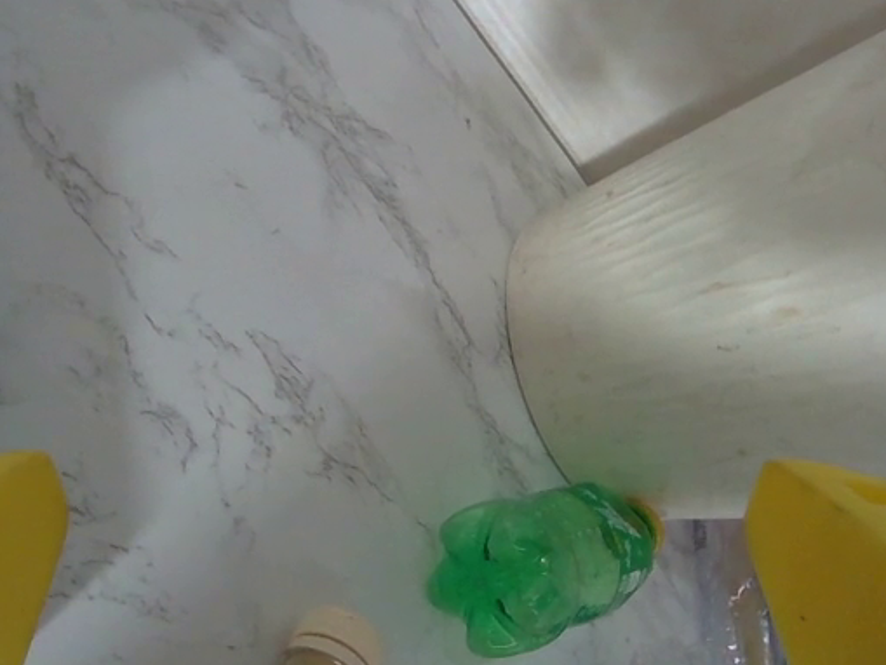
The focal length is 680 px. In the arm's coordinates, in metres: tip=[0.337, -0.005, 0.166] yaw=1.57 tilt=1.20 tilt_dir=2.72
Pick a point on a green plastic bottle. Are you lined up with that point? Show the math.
Green plastic bottle: at (536, 564)
Going straight down, the gripper lands at: (6, 559)
Error right in the image ≈ 0.181 m
Error up in the image ≈ 0.011 m
Image right, in the arm's axes = (cos(yaw), sin(yaw)) = (cos(1.57), sin(1.57)) = (0.001, 1.000)
Image up, in the arm's axes = (-sin(yaw), cos(yaw)) = (-1.000, 0.001)
Move = error right × image right + error up × image up = 0.181 × (0.001, 1.000) + 0.011 × (-1.000, 0.001) = (-0.011, 0.181) m
Goal = tip + move = (0.337, -0.005) + (-0.011, 0.181) = (0.326, 0.176) m
Distance to move = √((-0.011)² + 0.181²) = 0.181 m
Lined up (within 0.02 m)? 0.181 ≥ 0.02, so no
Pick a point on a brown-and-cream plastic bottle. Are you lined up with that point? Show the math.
Brown-and-cream plastic bottle: at (333, 655)
Going straight down, the gripper lands at: (6, 559)
Error right in the image ≈ 0.097 m
Error up in the image ≈ -0.022 m
Image right, in the arm's axes = (cos(yaw), sin(yaw)) = (cos(1.57), sin(1.57)) = (0.001, 1.000)
Image up, in the arm's axes = (-sin(yaw), cos(yaw)) = (-1.000, 0.001)
Move = error right × image right + error up × image up = 0.097 × (0.001, 1.000) + (-0.022) × (-1.000, 0.001) = (0.022, 0.097) m
Goal = tip + move = (0.337, -0.005) + (0.022, 0.097) = (0.359, 0.092) m
Distance to move = √(0.022² + 0.097²) = 0.099 m
Lined up (within 0.02 m)? 0.099 ≥ 0.02, so no
